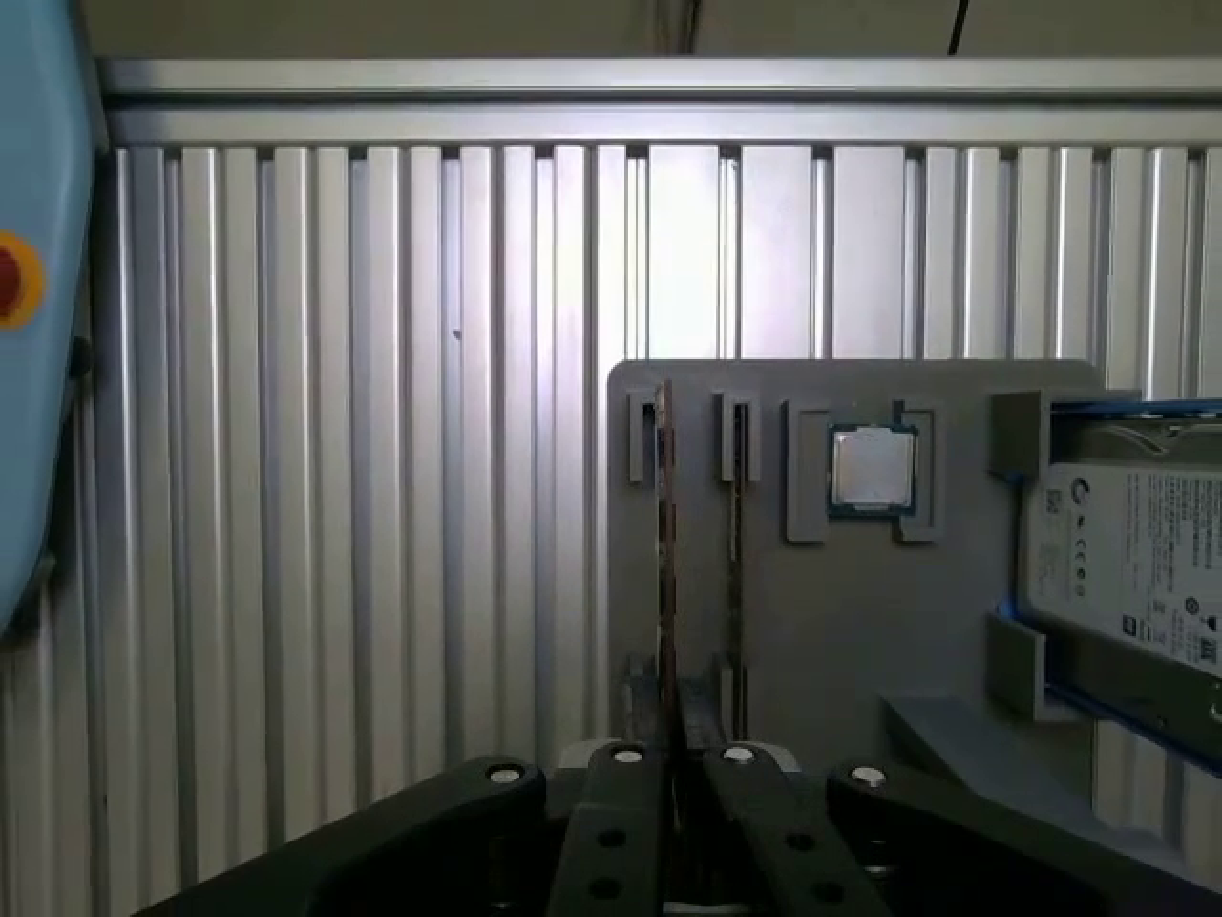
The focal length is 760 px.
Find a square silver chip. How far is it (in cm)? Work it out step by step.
Pixel: (871, 457)
Edge pixels: (872, 426), (872, 512)
Size in the image = 512 - 426 = 86 px
Actual size ≈ 3.5 cm
Distance from the camera = focal length · actual size / size in the image = 760 · 3.5 / 86 = 30.9 cm
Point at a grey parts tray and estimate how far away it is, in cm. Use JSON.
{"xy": [863, 610], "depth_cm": 31.8}
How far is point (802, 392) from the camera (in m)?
0.313
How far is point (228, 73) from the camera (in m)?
0.317
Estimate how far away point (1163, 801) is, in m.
0.326
